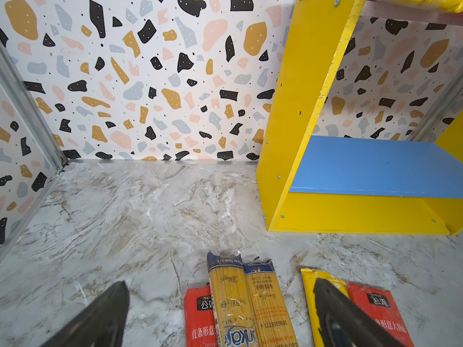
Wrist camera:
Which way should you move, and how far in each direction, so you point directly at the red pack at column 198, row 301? 0.039m to the left, then 0.231m down.
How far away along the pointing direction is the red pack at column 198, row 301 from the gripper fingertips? 0.153m.
